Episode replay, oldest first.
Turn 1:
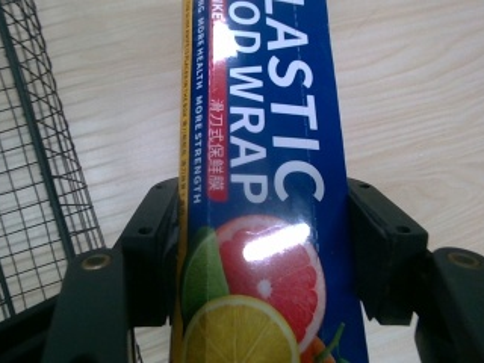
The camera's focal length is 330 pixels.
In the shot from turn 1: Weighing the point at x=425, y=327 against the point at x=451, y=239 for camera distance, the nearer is the point at x=425, y=327.
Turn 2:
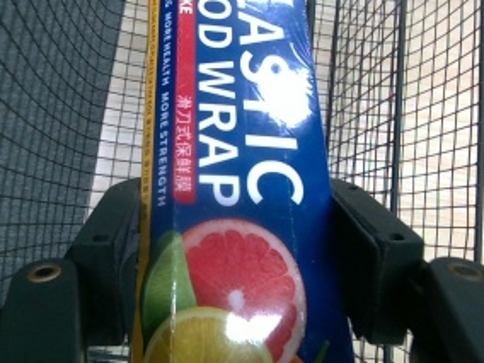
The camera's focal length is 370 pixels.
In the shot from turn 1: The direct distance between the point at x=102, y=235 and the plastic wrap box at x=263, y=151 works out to 7.8 in.
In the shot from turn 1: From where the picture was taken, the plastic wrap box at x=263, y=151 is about 3.4 in away.
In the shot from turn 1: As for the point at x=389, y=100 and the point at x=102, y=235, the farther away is the point at x=389, y=100.
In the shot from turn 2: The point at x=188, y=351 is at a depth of 2.8 in.
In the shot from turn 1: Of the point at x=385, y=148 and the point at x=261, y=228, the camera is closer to the point at x=261, y=228.
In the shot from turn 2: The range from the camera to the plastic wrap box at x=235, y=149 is 3.5 in.
